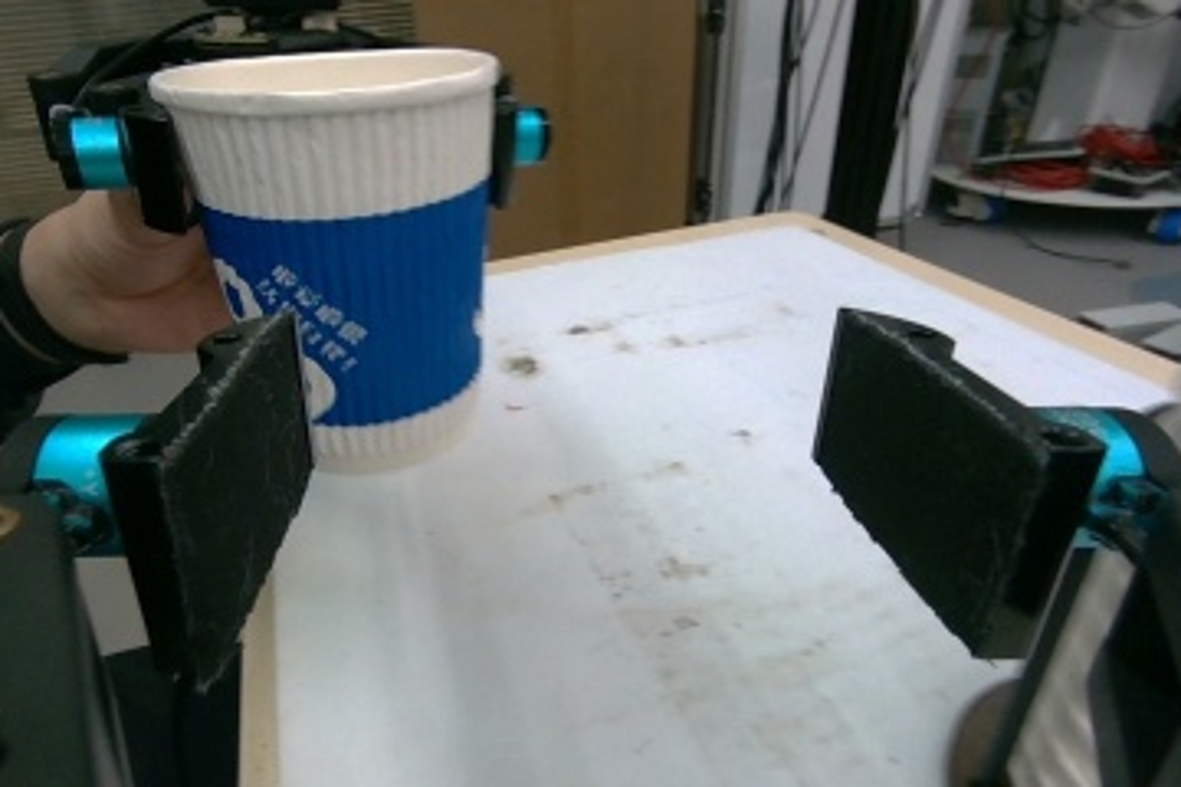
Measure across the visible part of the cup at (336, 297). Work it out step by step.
Physical span ≈ 10.3 cm
Edges: (323, 53), (346, 469)
Span in pixels = √((346 - 323)² + (469 - 53)²) = 417 px
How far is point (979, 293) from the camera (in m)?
0.546
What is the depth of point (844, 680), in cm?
26.2
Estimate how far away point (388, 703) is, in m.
0.268
